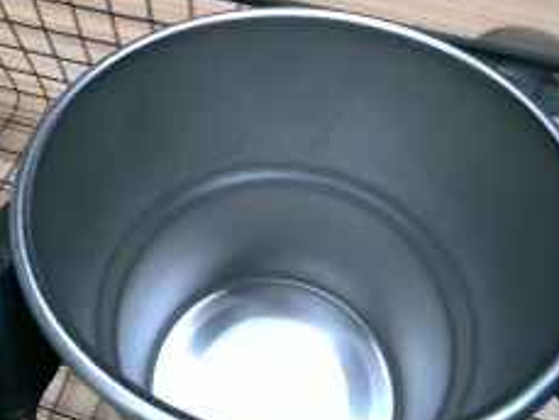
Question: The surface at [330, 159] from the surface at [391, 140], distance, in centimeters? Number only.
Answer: 1.2

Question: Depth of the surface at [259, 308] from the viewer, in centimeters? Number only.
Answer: 12.2

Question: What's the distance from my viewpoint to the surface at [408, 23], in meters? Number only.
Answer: 0.234

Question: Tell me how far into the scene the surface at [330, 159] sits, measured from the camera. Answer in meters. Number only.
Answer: 0.101

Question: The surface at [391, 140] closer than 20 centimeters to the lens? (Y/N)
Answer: Y

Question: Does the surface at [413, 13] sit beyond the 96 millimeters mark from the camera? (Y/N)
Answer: Y

